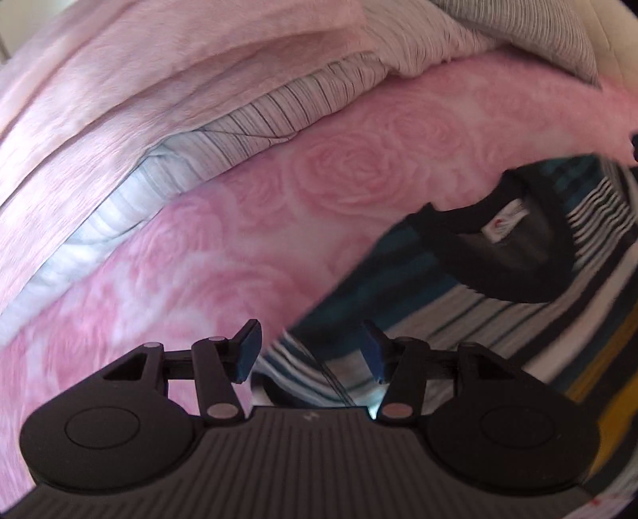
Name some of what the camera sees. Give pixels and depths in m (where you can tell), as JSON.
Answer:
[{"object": "pink rose-patterned bedspread", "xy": [319, 192], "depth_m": 0.243}, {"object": "striped sweater", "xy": [498, 304]}]

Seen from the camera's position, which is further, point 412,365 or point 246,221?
point 246,221

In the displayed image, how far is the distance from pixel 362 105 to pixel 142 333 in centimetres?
30.7

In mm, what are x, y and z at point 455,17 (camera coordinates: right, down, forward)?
(207, -346, 298)

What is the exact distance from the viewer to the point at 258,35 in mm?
219

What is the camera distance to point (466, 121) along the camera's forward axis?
265mm

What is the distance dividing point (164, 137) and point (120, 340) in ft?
0.614

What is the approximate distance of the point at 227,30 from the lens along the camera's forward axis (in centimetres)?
20.1

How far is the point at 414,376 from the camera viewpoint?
2.93 inches

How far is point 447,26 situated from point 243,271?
417 mm

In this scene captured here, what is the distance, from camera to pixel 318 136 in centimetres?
28.0

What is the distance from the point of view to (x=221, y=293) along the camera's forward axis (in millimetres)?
209

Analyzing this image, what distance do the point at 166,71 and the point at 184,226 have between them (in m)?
0.145

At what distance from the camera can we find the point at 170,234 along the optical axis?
0.811 feet

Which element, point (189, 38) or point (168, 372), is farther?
point (189, 38)

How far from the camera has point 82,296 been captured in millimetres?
229

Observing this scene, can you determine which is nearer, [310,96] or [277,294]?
[277,294]

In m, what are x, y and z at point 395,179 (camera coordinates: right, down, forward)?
(0.067, -0.062, 0.237)
